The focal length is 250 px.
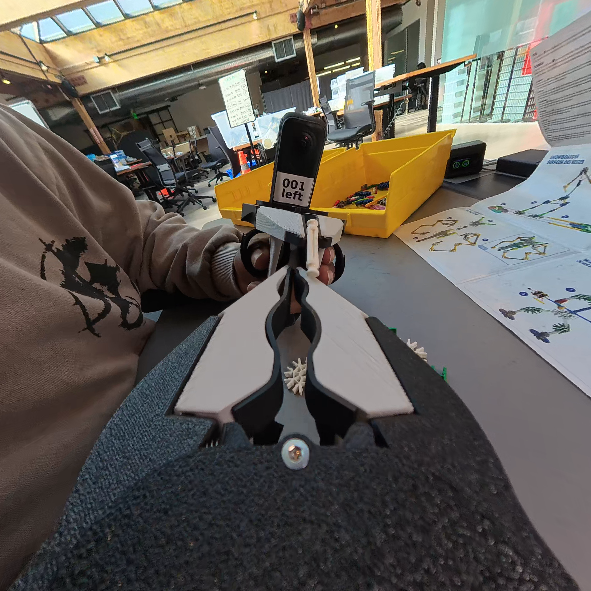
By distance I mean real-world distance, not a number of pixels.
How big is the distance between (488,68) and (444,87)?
0.80m

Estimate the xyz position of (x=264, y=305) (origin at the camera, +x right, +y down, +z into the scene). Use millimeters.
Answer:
(-13, 4, 103)

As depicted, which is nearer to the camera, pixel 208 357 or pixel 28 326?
pixel 208 357

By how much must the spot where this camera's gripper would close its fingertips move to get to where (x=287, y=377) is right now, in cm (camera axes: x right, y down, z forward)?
(-0.8, 9.3, 8.5)

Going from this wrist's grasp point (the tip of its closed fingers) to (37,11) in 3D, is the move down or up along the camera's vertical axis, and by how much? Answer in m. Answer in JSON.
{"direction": "up", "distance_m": 3.974}

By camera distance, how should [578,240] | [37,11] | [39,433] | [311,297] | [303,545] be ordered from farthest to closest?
[37,11] → [578,240] → [39,433] → [311,297] → [303,545]

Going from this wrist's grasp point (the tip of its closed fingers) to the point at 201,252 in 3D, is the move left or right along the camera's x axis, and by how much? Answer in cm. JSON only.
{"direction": "left", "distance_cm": 12.8}

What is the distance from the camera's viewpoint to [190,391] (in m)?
0.07

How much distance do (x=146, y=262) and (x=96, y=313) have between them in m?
0.14

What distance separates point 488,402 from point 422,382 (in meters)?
0.16

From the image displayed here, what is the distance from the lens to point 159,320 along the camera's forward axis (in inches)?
14.67

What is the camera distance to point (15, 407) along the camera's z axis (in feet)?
0.57

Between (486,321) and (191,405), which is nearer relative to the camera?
(191,405)

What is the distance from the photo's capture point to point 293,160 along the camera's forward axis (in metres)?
0.24

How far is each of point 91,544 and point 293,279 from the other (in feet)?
0.38

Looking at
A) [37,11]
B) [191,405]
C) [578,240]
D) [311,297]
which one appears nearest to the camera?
[191,405]

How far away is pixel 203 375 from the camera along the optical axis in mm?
73

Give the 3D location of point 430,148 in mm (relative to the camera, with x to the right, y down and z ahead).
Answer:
(226, -246, 415)

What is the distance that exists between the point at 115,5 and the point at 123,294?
790.7 centimetres

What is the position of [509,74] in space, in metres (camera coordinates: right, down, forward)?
(3.180, -3.290, 3.683)

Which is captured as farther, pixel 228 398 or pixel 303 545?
pixel 228 398

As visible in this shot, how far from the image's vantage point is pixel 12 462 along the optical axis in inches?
6.58

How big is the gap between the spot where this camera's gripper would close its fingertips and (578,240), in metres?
0.36

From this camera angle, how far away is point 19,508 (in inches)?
6.33

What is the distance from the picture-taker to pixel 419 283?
30.2 centimetres

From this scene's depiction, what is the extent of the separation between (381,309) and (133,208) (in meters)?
0.37

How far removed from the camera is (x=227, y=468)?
0.05 m
